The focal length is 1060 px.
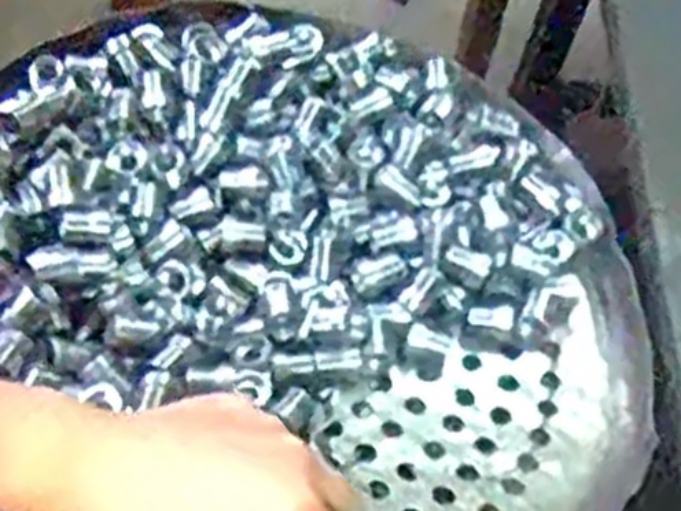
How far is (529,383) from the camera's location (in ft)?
1.831

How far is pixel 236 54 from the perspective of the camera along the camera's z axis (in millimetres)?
602

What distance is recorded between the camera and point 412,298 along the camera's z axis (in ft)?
1.823

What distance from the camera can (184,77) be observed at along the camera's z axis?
58.7 cm

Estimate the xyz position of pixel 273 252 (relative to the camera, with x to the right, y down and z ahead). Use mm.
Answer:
(-35, -2, 562)

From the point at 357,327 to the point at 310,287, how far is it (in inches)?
1.38

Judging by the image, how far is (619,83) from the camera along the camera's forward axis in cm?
63.5

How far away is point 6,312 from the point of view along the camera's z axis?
0.473 meters

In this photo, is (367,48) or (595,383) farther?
(367,48)

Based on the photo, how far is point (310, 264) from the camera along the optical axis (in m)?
0.565

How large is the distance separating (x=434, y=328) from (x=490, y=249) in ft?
0.169

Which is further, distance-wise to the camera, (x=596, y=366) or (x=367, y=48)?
(x=367, y=48)

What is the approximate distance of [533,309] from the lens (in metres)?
0.563

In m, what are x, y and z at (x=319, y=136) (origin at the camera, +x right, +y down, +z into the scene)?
(-0.012, -0.066, 0.592)

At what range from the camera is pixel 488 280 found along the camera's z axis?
0.565 metres

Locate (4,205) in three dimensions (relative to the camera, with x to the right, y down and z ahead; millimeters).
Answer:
(-167, -25, 516)

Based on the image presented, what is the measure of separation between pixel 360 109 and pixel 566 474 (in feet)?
0.757

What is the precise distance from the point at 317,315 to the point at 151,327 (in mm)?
89

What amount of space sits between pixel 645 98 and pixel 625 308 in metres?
0.131

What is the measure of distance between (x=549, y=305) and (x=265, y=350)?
156 mm

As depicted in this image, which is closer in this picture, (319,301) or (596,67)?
(319,301)
